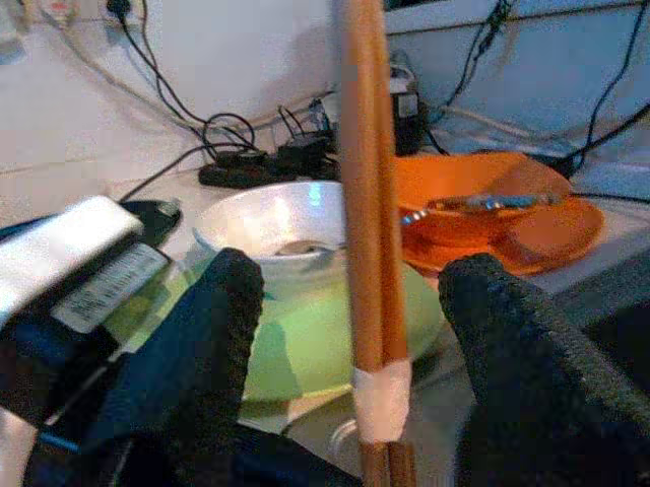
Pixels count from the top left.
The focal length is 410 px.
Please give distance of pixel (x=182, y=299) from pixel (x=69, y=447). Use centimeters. 5.9
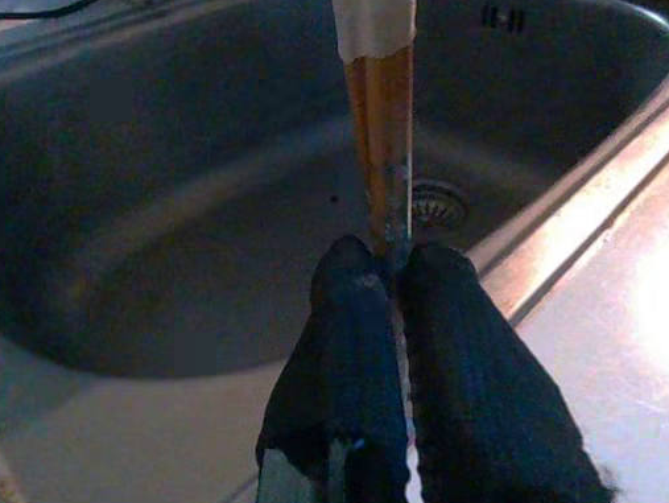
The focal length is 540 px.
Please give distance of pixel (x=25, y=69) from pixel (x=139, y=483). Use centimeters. 35.0
